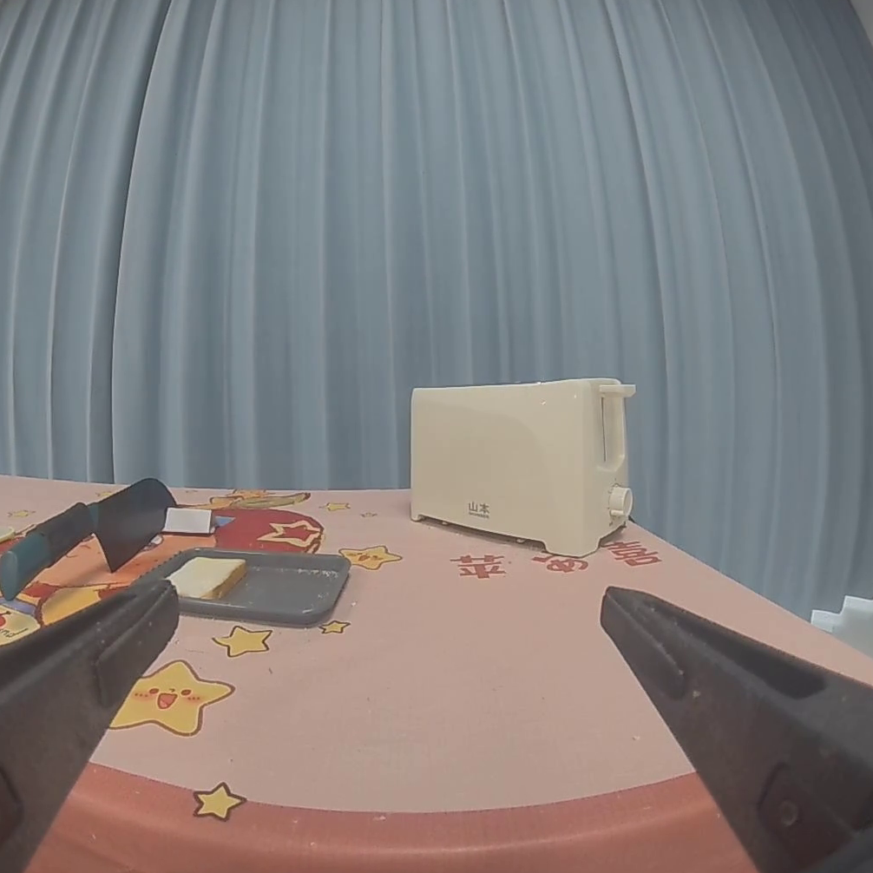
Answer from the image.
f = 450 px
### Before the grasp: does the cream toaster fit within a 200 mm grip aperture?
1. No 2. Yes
2

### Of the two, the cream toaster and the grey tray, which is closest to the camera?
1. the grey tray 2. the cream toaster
1

